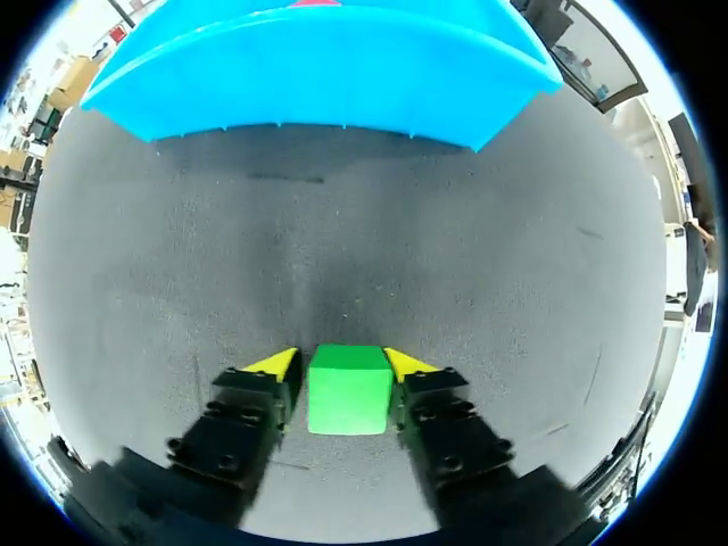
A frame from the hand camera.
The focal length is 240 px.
What distance separates the green cube at (349, 390) from the camera in cm? Roughly is fine. Number only. Answer: 7
How much is the distance from the green cube at (349, 390) to the blue plastic box at (308, 80) in cm? Roughly is fine. Number only. Answer: 11
How much larger is the depth of the spot at (527, 347) than that of the blue plastic box at (308, 80) in cm? Roughly is fine. Number only. Answer: 3
Quick one: depth of the spot at (315, 382) in cm? Roughly is fine. Number only. Answer: 7
